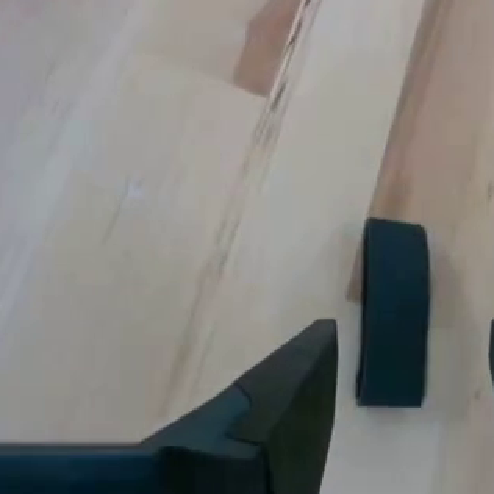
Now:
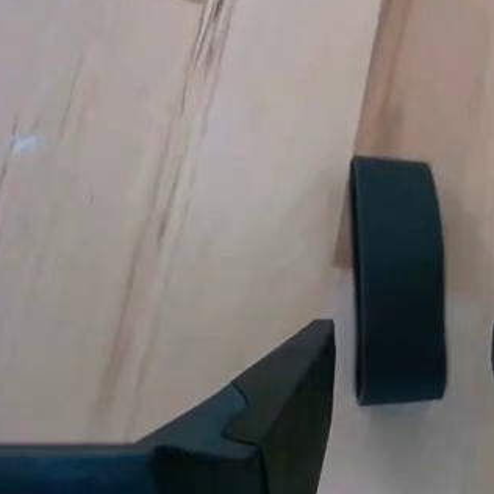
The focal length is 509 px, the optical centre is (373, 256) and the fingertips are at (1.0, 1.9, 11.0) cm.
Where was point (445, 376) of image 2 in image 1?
[424, 390]
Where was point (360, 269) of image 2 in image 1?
[366, 304]
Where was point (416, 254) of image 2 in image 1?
[409, 295]
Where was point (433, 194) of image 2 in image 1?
[426, 250]
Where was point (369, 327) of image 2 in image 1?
[370, 347]
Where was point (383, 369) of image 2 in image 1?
[378, 380]
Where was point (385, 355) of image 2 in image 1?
[380, 369]
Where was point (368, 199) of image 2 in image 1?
[376, 250]
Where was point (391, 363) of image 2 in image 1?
[384, 375]
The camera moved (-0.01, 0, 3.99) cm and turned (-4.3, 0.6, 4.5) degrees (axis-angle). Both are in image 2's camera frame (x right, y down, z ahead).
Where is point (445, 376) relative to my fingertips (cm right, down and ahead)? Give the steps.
Match in image 1: (424, 390)
Lens distortion: small
Without the rotation = (424, 390) rotated by (4.3, -0.6, -4.5) degrees = (427, 346)
Parallax in y = 346 − 376 = -30 px
Pixels from centre = 346 − 256 = 90 px
Depth = (focal length × move down − pixels from centre × move ahead) / parallax = (509 × 0 − 90 × 3.99) / (-30) = (0 − 359.1) / (-30) = -359.1 / (-30) = 12.0 cm
Right of the camera = (x − centre x) × depth / focal length = (445 − 373) × 12.0 / 509 = 1.7 cm
Down from the camera = (y − centre y) × depth / focal length = (376 − 256) × 12.0 / 509 = 2.8 cm
Offset = (right, down, depth) − fingertips = (1.7, 2.8, 12.0) − (1.0, 1.9, 11.0) = (0.7, 0.9, 1.0) cm
Between the fingers? maybe
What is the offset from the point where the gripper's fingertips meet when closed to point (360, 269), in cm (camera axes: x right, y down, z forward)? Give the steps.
Match in image 1: (366, 304)
Lens distortion: small
Without the rotation = (366, 304) rotated by (4.3, -0.6, -4.5) degrees = (363, 266)
Parallax in x = 363 − 360 = 3 px, too small to triangulate
Depth ≈ 11.3 cm
Right of the camera = (x − centre x) × depth / focal length = (360 − 373) × 11.3 / 509 = -0.3 cm
Down from the camera = (y − centre y) × depth / focal length = (269 − 256) × 11.3 / 509 = 0.3 cm
Offset = (right, down, depth) − fingertips = (-0.3, 0.3, 11.3) − (1.0, 1.9, 11.0) = (-1.3, -1.6, 0.3) cm
Between the fingers? maybe
